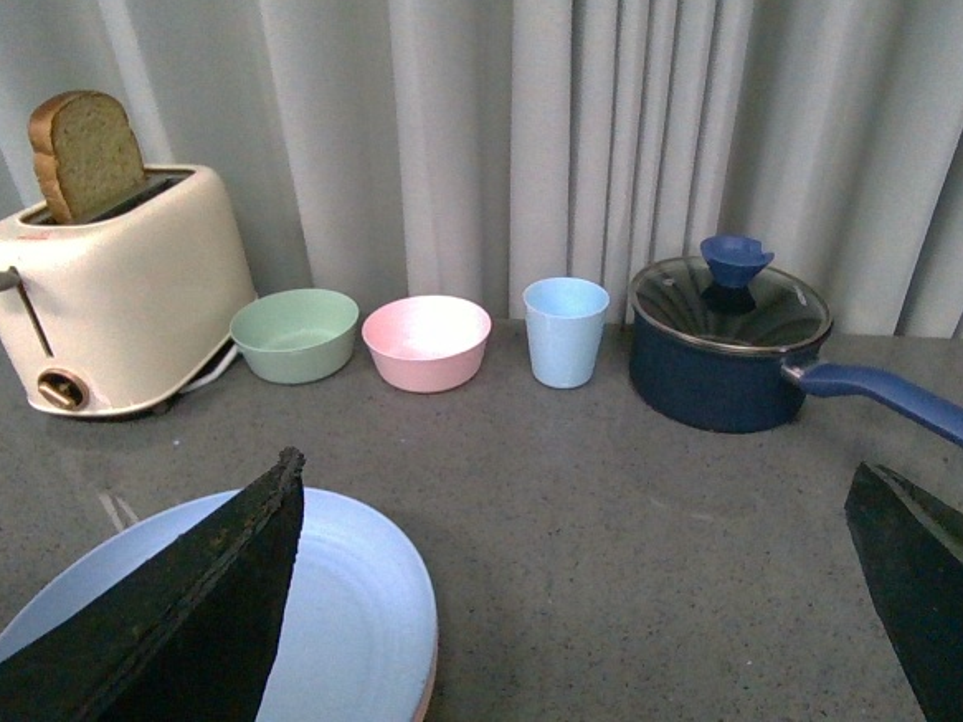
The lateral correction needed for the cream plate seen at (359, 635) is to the left.
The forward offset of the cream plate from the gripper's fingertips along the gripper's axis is 15.3 cm.
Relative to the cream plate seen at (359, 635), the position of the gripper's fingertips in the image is higher.
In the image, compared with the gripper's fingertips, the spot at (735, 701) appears lower.
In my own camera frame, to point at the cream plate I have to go down.
